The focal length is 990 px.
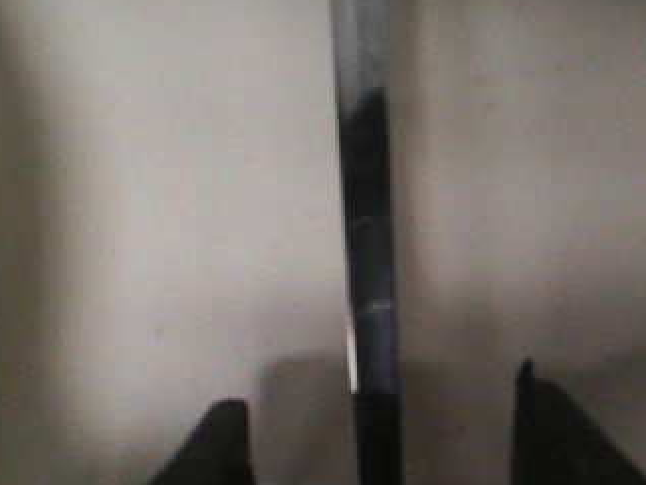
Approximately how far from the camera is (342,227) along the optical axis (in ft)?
0.428

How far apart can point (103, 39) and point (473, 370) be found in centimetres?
6.5

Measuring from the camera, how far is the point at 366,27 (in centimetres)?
13.0

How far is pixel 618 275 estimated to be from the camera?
12.7cm

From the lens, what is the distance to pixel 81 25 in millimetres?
132

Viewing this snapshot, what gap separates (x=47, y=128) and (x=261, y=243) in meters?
0.032

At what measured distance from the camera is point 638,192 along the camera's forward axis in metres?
0.127

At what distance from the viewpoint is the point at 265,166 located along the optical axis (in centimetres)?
13.1

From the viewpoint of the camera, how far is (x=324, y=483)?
0.131 m

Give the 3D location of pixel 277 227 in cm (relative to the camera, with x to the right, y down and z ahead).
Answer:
(-0.6, -0.2, 13.1)

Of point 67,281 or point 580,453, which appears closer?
point 580,453

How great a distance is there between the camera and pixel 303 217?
131 mm

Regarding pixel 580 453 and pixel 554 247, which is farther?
pixel 554 247

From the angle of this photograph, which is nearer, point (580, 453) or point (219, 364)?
point (580, 453)

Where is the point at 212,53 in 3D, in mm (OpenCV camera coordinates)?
(-14, -25, 131)

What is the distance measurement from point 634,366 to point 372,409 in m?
0.034

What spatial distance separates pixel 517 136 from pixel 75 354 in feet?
0.212

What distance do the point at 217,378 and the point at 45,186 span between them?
34 millimetres

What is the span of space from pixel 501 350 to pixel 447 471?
0.68 inches

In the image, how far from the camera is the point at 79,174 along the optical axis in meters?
0.132

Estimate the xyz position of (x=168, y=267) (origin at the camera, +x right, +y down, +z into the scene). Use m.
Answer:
(-0.020, 0.003, 0.132)
